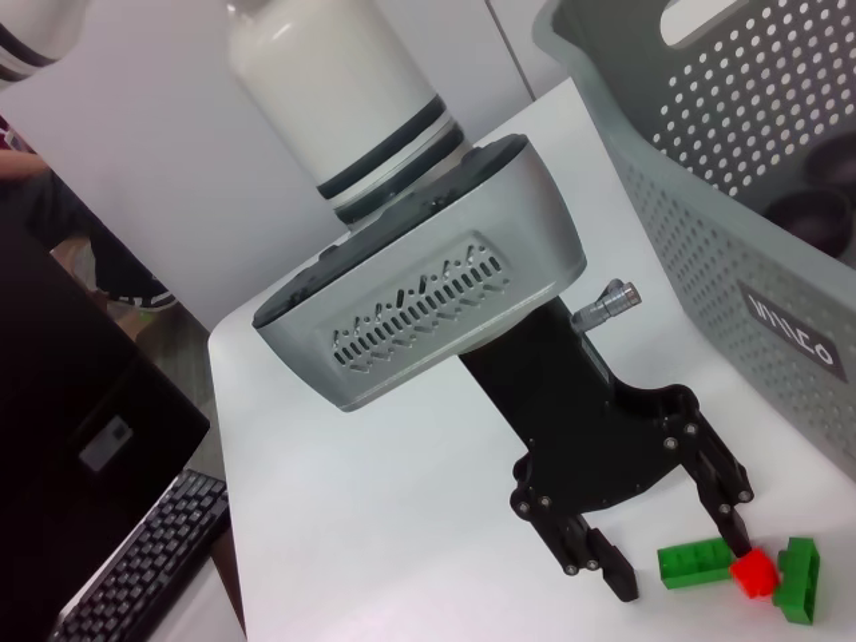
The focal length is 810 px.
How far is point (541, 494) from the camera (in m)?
0.332
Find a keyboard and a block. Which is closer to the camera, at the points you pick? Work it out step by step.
Keyboard: pixel (141, 567), depth ≈ 85.1 cm
Block: pixel (751, 573), depth ≈ 33.7 cm
Depths: 33.7 < 85.1
Closer to the camera: block
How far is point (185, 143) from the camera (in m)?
0.710
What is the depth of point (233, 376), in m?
0.679
